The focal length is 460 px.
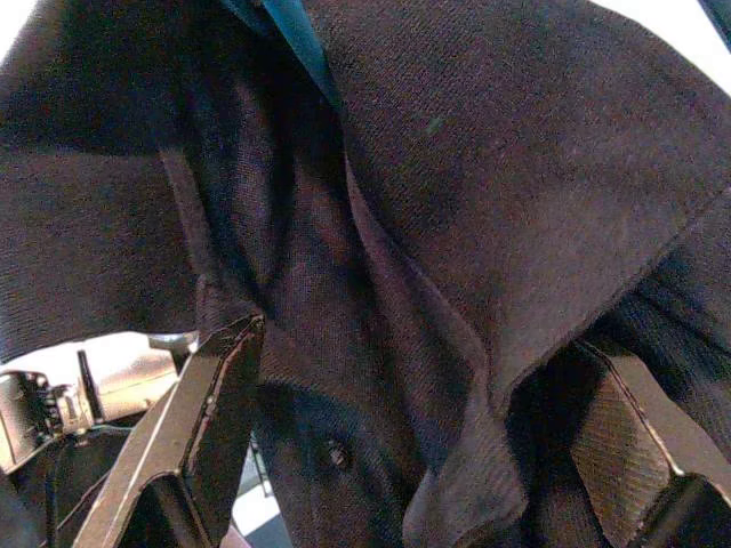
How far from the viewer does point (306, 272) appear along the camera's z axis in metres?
0.117

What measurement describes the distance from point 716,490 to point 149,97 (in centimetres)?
13.1

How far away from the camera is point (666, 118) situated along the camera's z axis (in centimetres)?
7.5

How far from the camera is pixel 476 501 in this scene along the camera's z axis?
0.081 m

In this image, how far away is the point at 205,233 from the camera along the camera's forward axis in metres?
0.113

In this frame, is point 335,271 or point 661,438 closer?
point 661,438

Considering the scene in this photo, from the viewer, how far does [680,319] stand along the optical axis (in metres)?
0.087

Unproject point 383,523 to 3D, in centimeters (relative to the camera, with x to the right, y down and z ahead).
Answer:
(0.4, 6.1, 10.9)

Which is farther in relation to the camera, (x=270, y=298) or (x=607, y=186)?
(x=270, y=298)

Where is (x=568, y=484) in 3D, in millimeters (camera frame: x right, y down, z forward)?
(40, 42, 89)

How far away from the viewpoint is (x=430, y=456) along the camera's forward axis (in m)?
0.098

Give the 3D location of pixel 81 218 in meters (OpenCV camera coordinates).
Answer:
(-0.067, -0.011, 0.109)

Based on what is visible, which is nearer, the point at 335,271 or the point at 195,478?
the point at 195,478

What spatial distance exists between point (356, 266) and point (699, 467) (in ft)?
0.251

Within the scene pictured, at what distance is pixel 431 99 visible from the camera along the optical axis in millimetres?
87

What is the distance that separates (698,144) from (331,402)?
91mm

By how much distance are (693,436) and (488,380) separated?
31mm

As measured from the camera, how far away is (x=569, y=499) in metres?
0.088

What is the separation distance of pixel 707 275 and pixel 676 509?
0.043 metres

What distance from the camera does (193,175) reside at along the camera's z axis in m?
0.113

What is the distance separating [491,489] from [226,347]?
54 millimetres
